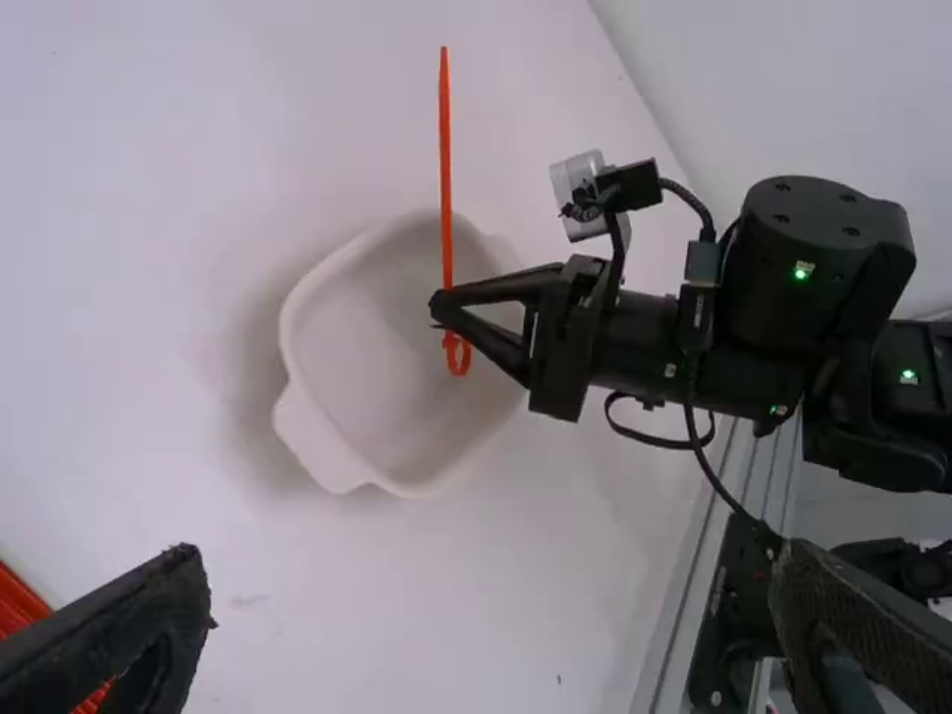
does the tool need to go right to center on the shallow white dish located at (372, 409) No
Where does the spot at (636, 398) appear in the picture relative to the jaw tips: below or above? In the picture, the spot at (636, 398) is above the jaw tips.
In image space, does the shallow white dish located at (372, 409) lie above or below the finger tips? The shallow white dish located at (372, 409) appears above the finger tips in the image.
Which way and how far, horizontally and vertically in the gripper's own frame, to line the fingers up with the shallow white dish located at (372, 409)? Move the gripper 7.2 cm to the left and 11.2 cm down.
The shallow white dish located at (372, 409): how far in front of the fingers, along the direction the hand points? Around 24.0 cm to go.
